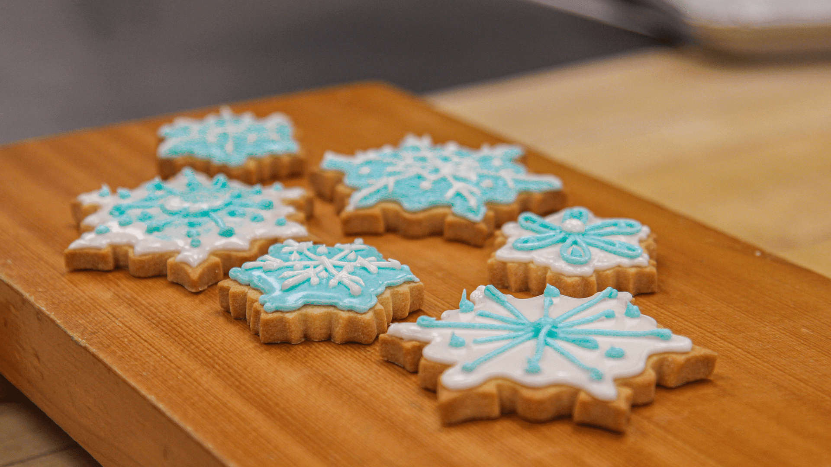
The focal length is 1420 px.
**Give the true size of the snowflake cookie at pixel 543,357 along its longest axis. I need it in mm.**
94 mm

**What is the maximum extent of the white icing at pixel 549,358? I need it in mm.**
85 mm

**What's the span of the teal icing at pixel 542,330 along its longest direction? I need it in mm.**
73 mm

